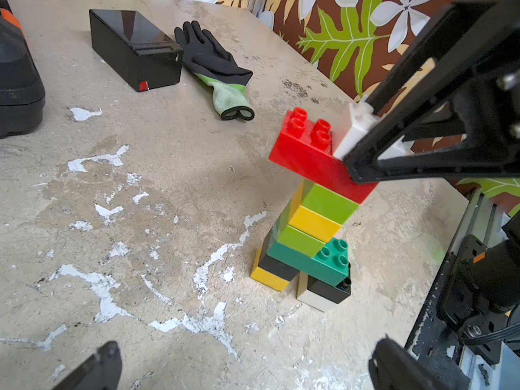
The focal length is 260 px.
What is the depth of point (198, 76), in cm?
38.0
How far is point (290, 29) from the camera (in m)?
0.74
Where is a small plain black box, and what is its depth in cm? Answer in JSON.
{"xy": [137, 49], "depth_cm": 30.7}
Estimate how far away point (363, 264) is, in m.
0.30
